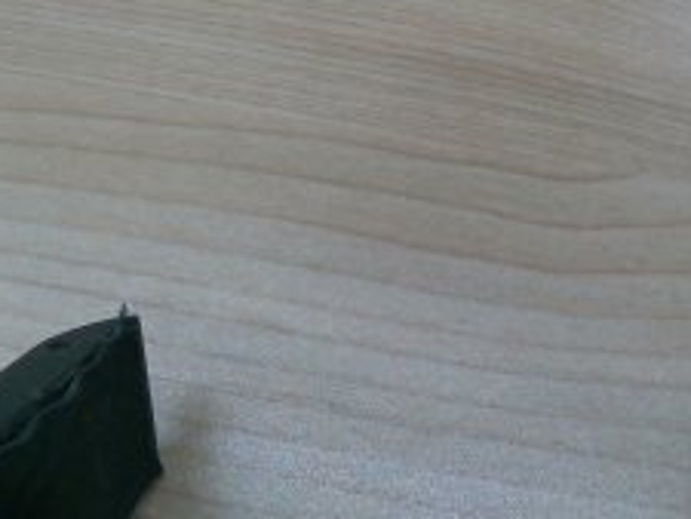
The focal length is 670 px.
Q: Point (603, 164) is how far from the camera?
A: Roughly 12.1 centimeters.
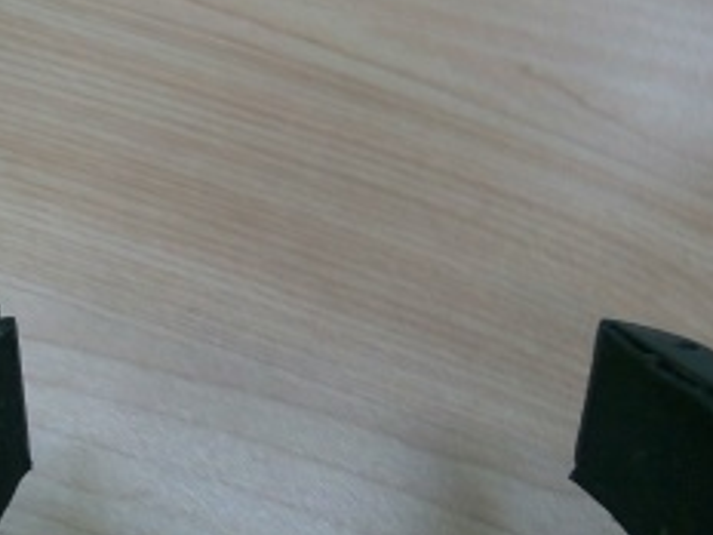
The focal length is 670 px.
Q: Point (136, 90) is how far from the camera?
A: Roughly 15.1 centimeters.
